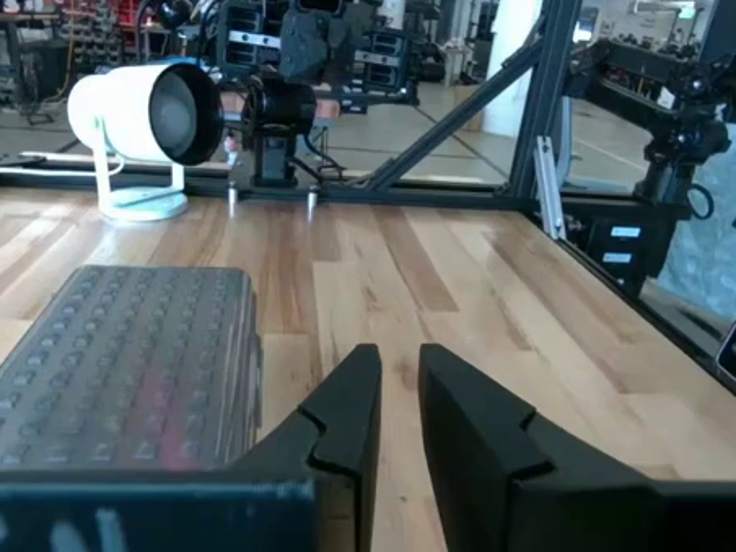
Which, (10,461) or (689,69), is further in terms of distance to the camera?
(689,69)

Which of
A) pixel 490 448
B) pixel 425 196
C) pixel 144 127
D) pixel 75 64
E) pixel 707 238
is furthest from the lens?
pixel 75 64

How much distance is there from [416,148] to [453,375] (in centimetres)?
67.9

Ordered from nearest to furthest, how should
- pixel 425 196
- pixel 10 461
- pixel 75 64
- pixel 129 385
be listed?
pixel 10 461 → pixel 129 385 → pixel 425 196 → pixel 75 64

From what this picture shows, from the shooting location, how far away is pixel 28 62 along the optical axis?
13.276 feet

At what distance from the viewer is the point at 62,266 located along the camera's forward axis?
0.498m

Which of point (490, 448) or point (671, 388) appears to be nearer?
point (490, 448)

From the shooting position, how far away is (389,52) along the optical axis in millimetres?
552

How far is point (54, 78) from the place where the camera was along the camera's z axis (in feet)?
13.615

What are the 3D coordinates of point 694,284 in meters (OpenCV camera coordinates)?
(1.252, 0.032, 2.031)

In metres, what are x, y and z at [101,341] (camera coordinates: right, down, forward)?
(-0.143, 0.035, 0.280)

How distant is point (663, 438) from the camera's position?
0.353 m

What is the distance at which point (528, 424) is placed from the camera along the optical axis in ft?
0.234

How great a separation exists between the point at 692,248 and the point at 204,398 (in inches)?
87.77

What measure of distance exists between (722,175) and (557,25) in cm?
142.9

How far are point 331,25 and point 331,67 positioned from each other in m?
0.039

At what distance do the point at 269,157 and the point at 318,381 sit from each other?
428 mm

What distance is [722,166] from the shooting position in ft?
5.768

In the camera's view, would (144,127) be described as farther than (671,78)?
No

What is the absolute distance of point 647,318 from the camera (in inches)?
20.45

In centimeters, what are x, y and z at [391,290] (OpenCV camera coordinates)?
(2.3, 1.4, 51.8)

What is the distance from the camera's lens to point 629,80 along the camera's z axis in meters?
0.933

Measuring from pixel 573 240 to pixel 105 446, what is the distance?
760 millimetres
